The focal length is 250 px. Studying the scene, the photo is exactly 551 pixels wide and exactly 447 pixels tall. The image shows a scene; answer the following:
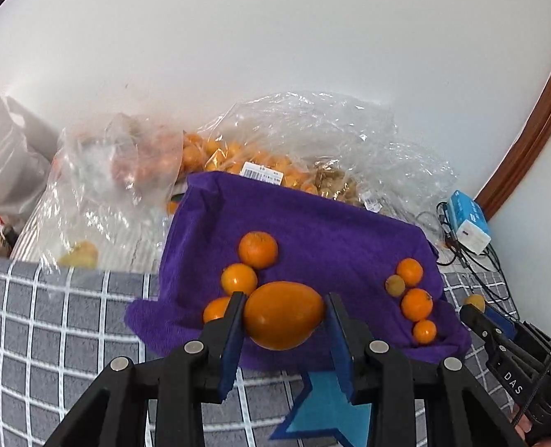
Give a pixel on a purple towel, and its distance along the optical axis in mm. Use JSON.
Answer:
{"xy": [322, 228], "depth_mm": 340}

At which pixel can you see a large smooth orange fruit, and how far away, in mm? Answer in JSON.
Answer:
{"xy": [283, 317], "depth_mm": 100}

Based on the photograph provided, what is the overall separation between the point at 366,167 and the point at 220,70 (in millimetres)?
278

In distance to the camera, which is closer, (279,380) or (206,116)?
(279,380)

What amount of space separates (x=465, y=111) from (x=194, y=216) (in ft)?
1.803

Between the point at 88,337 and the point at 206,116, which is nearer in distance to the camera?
the point at 88,337

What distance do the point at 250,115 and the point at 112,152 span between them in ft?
0.620

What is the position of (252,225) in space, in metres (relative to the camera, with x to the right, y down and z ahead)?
(-0.028, 0.002, 0.307)

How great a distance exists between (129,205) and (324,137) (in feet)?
0.966

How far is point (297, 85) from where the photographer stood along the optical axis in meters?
0.357

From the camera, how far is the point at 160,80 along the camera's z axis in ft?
1.055

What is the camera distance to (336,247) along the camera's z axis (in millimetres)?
323

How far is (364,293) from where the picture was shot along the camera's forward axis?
0.283 metres

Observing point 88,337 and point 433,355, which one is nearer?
point 88,337

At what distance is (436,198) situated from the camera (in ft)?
1.432

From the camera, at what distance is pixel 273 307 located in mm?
101

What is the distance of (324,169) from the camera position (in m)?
0.389

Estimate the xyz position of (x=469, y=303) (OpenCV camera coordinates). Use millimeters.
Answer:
(181, 73, 177)

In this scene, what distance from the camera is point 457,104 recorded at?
1.223 ft
